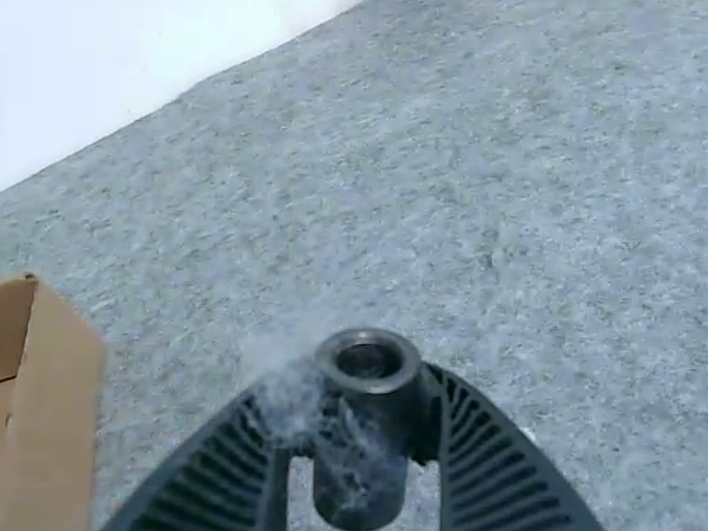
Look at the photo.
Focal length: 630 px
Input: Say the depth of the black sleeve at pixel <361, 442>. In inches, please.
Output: 4.2 inches.
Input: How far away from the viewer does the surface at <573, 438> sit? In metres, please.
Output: 0.205 metres.
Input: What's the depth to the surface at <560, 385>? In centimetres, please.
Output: 21.8 centimetres.
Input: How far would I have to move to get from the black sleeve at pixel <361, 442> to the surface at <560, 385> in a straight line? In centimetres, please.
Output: 13.3 centimetres.
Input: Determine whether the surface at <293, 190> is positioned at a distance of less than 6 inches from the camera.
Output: Nope.
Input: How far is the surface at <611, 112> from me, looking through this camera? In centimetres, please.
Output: 30.6 centimetres.
